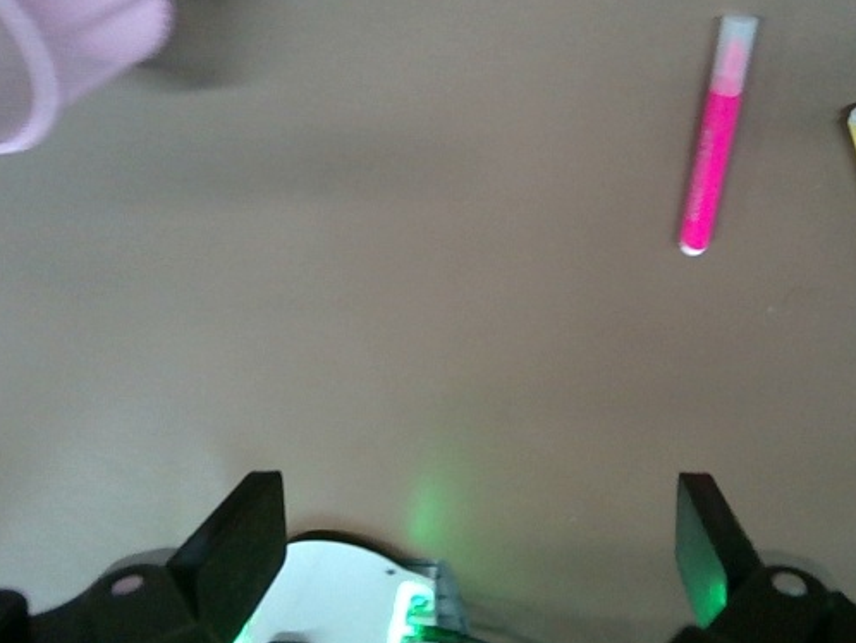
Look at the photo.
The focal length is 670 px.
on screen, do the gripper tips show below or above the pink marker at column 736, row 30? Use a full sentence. In the photo, the gripper tips are below the pink marker at column 736, row 30.
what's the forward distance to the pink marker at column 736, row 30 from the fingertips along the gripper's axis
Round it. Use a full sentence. The axial distance from the jaws to the pink marker at column 736, row 30 is 0.16 m.
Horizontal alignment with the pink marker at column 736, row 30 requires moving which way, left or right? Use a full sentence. From the hand's current position, the pink marker at column 736, row 30 is to the right.
